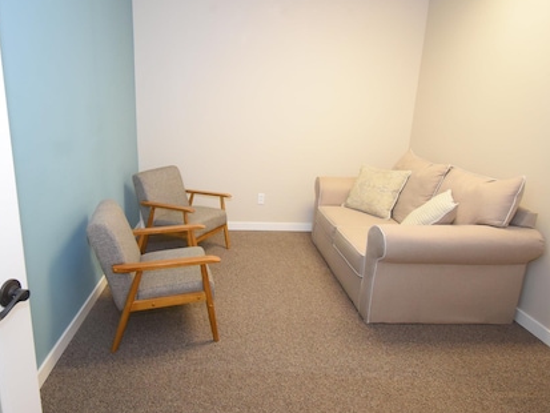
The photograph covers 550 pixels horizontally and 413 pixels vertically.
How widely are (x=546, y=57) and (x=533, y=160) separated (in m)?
0.63

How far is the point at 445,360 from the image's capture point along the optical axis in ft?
7.29

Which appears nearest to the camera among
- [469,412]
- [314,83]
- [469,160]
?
[469,412]

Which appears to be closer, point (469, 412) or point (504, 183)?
point (469, 412)

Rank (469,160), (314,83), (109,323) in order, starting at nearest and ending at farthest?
(109,323) < (469,160) < (314,83)

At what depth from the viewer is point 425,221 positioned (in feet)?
8.54

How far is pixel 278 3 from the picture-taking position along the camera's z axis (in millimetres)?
3465

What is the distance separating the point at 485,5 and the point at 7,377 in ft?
12.1

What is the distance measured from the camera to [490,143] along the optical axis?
115 inches

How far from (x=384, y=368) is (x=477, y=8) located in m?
2.81

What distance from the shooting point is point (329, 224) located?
314 centimetres

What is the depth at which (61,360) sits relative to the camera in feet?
6.05

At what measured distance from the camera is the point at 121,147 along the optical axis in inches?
119

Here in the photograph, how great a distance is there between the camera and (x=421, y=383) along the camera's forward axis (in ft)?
6.62

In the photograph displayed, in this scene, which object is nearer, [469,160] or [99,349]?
[99,349]

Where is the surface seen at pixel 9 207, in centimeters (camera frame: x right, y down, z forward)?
(-65, 0, 78)

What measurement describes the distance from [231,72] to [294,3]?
0.88 m

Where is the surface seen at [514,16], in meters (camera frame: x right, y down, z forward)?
(1.61, -1.31, 2.73)

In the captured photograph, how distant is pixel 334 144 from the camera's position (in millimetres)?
3956

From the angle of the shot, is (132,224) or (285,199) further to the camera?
(285,199)

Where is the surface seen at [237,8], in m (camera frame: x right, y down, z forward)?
(-0.38, -1.92, 3.42)

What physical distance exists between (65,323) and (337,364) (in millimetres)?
1580

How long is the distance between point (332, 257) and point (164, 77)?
237cm
